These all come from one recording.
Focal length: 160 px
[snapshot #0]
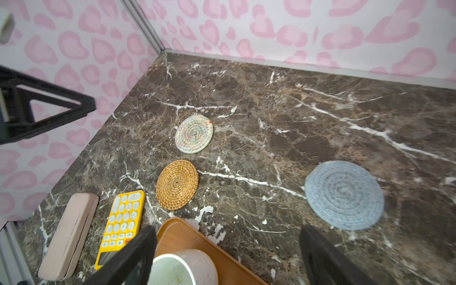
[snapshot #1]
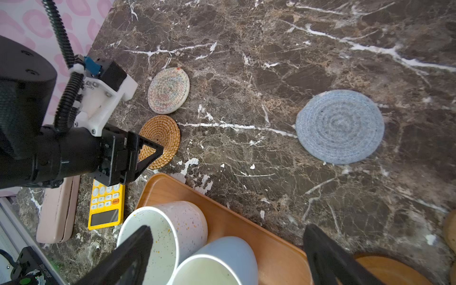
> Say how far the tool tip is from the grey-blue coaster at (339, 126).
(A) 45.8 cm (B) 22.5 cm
B
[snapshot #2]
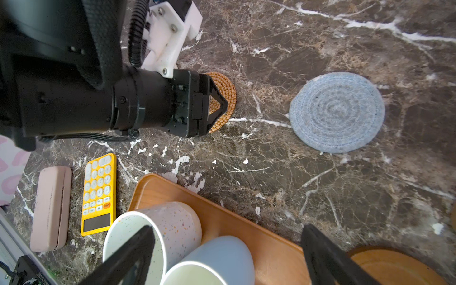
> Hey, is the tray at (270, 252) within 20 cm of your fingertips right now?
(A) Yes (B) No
A
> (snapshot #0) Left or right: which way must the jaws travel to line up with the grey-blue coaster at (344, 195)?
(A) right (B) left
A
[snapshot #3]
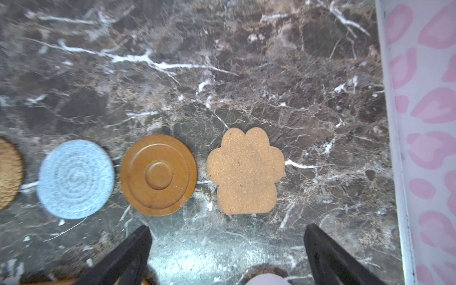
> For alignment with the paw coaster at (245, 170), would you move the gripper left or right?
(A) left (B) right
B
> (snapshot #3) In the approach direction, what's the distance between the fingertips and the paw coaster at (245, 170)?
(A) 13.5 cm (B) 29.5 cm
A
